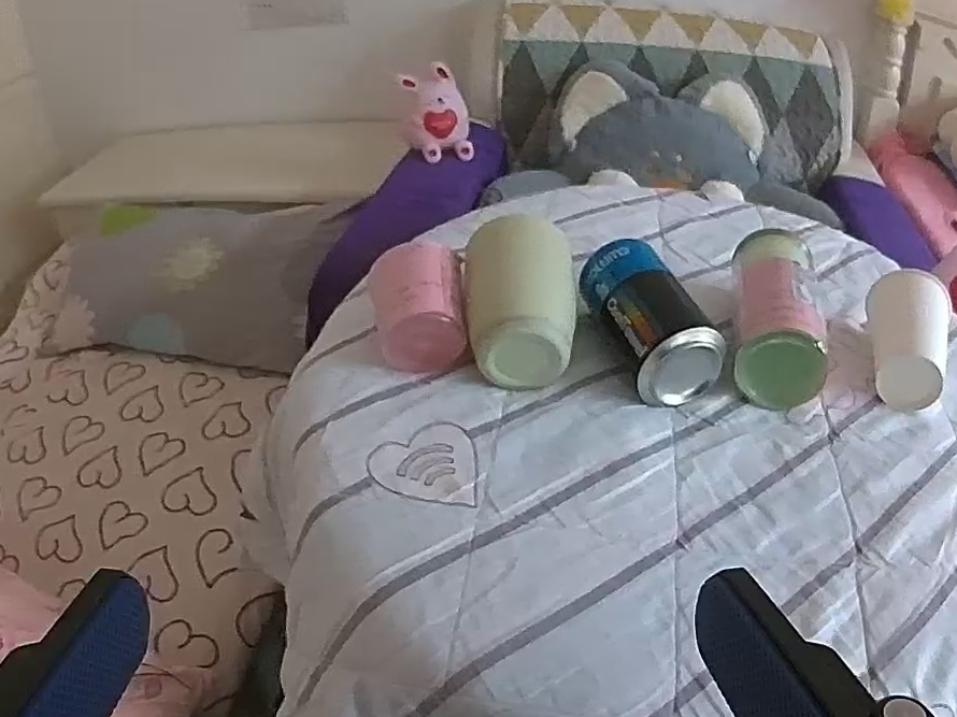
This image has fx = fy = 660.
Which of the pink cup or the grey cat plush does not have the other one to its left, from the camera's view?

the pink cup

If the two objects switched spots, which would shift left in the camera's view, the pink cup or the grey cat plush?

the grey cat plush

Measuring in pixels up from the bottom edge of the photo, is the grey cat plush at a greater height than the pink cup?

yes

